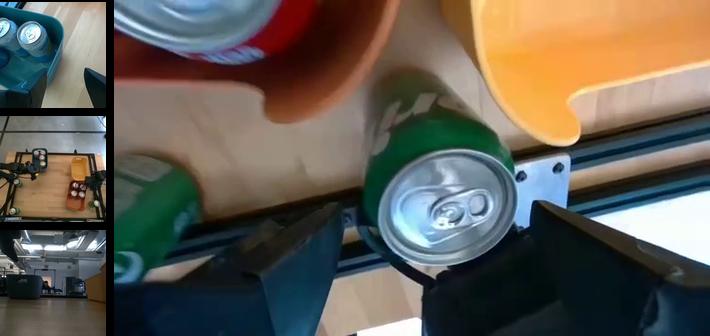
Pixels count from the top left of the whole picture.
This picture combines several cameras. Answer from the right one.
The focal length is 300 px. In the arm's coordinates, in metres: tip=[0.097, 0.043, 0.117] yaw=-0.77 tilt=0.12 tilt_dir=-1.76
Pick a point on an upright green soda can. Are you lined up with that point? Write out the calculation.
Upright green soda can: at (439, 202)
Where the gripper would land: (415, 116)
Gap right in the picture ≈ 0.001 m
Gap up in the picture ≈ 0.002 m
Picture right, in the arm's axes = (cos(yaw), sin(yaw)) = (cos(-0.77), sin(-0.77)) = (0.718, -0.696)
Picture up, in the arm's axes = (-sin(yaw), cos(yaw)) = (0.696, 0.718)
Move = gap right × picture right + gap up × picture up = 0.001 × (0.718, -0.696) + 0.002 × (0.696, 0.718) = (0.002, 0.001) m
Goal = tip + move = (0.097, 0.043) + (0.002, 0.001) = (0.099, 0.044) m
Length of the move = √(0.002² + 0.001²) = 0.002 m
Lined up (within 0.02 m)? 0.002 < 0.02, so yes
